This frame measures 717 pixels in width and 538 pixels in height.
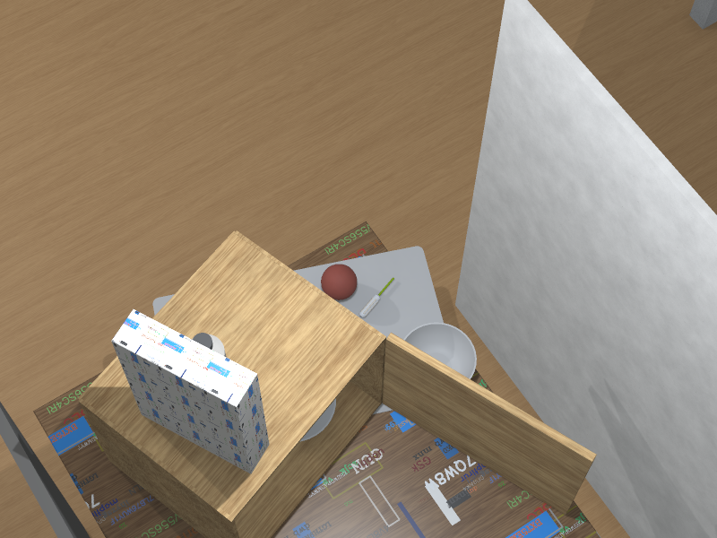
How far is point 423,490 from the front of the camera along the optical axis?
227.7 cm

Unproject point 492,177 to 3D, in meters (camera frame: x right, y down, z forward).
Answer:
(0.265, -0.181, 2.602)

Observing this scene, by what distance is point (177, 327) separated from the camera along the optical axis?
2.094 m

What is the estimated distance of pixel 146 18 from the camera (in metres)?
3.611

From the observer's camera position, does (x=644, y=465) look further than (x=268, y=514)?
Yes

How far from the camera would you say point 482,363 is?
3.156 meters

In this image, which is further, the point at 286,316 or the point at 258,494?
the point at 258,494

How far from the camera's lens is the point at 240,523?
2241mm

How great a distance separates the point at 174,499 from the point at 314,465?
0.265 meters

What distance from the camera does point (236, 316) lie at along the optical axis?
6.901 feet

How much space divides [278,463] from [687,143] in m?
1.851

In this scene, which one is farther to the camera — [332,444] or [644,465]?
[644,465]

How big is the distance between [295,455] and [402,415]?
202mm

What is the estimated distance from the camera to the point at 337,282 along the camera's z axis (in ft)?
7.819

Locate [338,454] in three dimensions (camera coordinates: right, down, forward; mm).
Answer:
(-35, 323, 2297)

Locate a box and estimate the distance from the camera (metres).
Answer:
[193,390], 1.770 metres

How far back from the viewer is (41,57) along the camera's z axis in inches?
139.79

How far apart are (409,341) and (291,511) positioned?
1.209 ft
